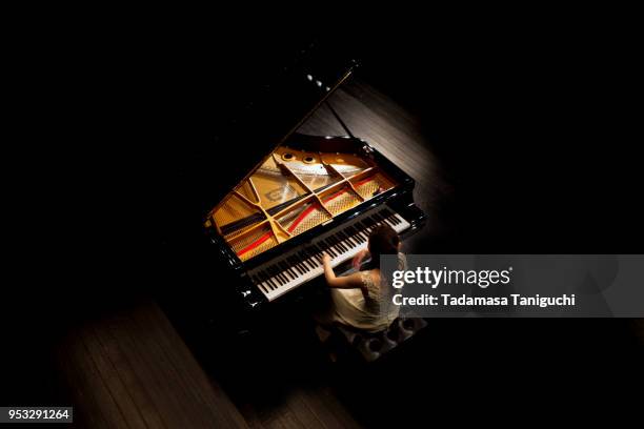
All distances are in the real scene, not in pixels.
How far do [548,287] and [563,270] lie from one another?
1.01 feet

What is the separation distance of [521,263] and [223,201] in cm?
289

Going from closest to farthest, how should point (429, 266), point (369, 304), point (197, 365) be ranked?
point (369, 304)
point (197, 365)
point (429, 266)

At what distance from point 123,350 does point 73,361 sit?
35 cm

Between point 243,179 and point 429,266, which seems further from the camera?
point 429,266

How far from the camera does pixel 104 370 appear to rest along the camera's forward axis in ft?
10.2

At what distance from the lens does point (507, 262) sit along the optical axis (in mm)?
4035

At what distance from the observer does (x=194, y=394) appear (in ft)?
10.0

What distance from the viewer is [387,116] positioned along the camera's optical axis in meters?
5.47

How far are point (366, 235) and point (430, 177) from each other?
1.88m

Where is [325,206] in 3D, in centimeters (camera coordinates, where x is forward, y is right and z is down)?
(323, 3, -6)

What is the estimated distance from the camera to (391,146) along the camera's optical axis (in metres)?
5.09

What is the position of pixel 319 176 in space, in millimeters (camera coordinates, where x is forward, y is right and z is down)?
(3412, -21, -306)

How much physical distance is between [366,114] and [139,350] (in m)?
3.76

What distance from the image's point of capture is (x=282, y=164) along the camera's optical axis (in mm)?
3344

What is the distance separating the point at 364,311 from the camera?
9.04 feet

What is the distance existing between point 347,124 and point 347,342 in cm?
315

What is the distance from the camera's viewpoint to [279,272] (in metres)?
2.95

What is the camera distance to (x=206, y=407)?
3.01 metres

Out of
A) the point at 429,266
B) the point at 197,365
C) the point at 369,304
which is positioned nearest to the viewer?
the point at 369,304

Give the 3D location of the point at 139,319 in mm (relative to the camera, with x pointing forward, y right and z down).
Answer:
(3404, -1450, 832)

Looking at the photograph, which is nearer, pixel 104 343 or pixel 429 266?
pixel 104 343
